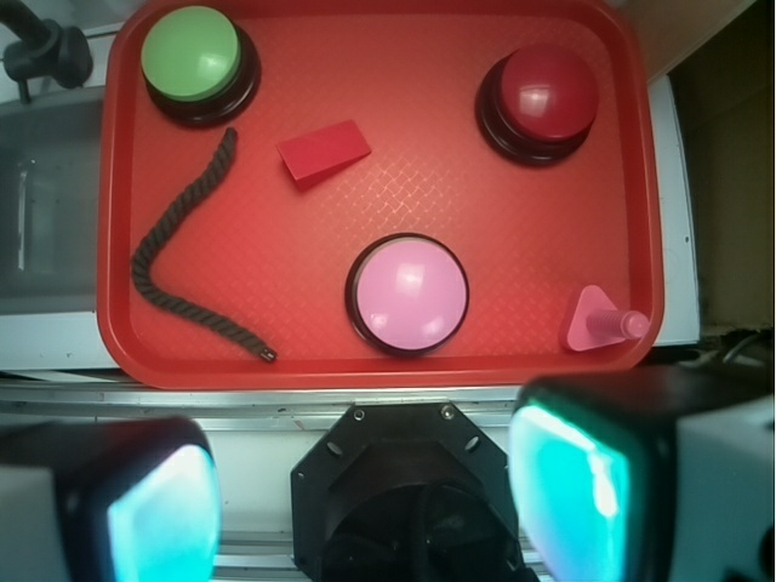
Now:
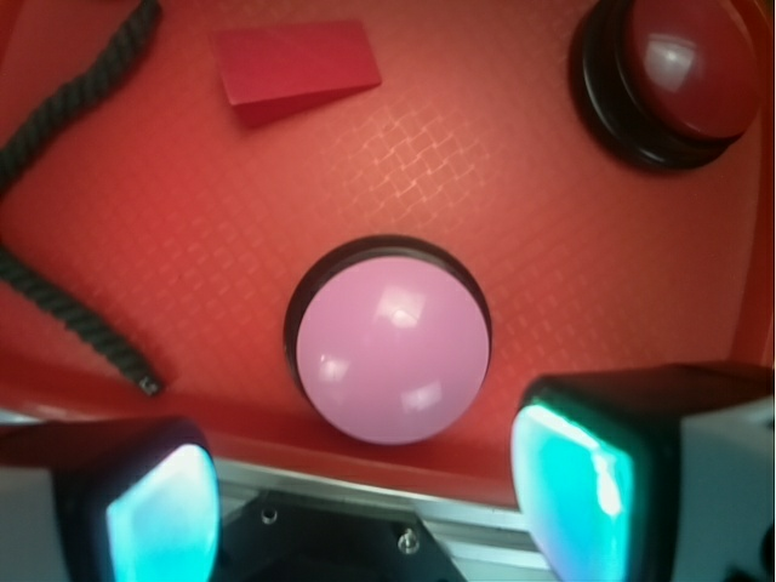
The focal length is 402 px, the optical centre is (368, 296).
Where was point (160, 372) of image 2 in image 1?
[272, 347]
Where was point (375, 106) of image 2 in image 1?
[370, 165]
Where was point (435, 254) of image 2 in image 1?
[424, 237]
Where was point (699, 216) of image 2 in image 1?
[579, 184]
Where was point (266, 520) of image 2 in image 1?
[358, 419]
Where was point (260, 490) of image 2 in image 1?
[350, 403]
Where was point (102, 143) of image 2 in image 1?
[215, 216]
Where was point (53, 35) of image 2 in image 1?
[167, 157]
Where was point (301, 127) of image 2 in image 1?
[331, 186]
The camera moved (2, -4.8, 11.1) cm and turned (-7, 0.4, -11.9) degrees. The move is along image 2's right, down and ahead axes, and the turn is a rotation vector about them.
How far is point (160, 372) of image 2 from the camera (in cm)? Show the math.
In image 1: (272, 347)
Lens distortion: small
With the camera's turn undone = (272, 347) rotated by (7, -0.4, 11.9) degrees = (266, 277)
Shift in x = 266 - 160 = 106 px
Pixels from centre = 266 - 368 = -102 px
Depth = (focal length × move right - pixels from centre × move ahead) / shift = (402 × 2 - (-102) × 11.1) / 106 = (804 - (-1132.2)) / 106 = 1936.2 / 106 = 18.3 cm
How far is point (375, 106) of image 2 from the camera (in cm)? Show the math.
In image 1: (370, 165)
Lens distortion: small
With the camera's turn undone = (370, 165) rotated by (7, -0.4, 11.9) degrees = (401, 112)
Shift in x = 401 - 375 = 26 px
Pixels from centre = 401 - 368 = 33 px
Depth = (focal length × move right - pixels from centre × move ahead) / shift = (402 × 2 - 33 × 11.1) / 26 = (804 - 366.3) / 26 = 437.7 / 26 = 16.8 cm
